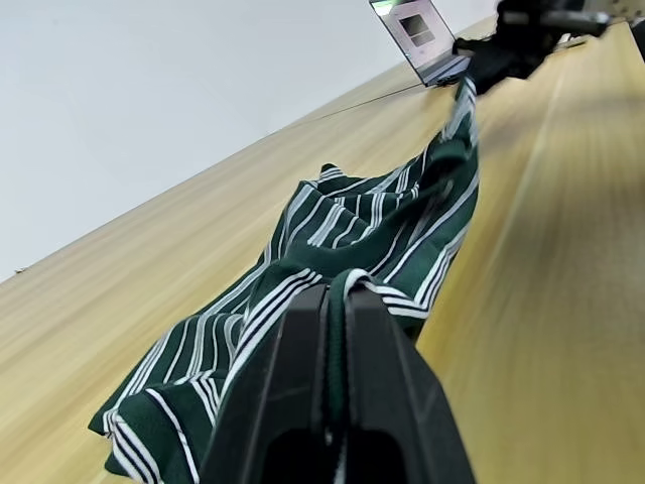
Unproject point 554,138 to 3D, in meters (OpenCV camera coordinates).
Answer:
(0.224, -0.122, 0.300)

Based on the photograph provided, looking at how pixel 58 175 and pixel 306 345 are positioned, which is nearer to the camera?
pixel 306 345

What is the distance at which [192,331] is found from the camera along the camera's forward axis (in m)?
0.211

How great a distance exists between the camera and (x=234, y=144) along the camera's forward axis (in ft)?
2.743

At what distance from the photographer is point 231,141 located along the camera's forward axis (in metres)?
0.830

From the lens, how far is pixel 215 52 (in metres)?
0.768

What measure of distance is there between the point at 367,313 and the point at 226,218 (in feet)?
1.401

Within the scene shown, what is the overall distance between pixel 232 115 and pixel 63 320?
25.79 inches

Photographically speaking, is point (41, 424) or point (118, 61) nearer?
point (41, 424)

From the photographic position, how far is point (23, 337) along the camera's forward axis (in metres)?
0.354

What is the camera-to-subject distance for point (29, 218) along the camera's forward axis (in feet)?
1.935

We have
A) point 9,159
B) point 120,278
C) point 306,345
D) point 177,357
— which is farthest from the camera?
point 9,159

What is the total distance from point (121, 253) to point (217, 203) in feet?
0.572

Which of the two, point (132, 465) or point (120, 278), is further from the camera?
point (120, 278)

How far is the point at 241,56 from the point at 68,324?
0.770 m

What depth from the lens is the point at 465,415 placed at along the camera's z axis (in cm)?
13.0

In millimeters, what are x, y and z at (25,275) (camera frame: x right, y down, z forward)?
(-583, 26, 584)

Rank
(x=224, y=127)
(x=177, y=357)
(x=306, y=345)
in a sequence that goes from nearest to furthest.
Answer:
(x=306, y=345) → (x=177, y=357) → (x=224, y=127)

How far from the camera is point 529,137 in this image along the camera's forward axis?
1.040 feet

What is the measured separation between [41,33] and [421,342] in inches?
33.16

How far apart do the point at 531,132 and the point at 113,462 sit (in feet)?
1.454

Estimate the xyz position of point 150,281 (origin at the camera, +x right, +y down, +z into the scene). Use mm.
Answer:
(-212, 23, 366)

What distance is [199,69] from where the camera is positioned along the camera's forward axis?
2.464 feet
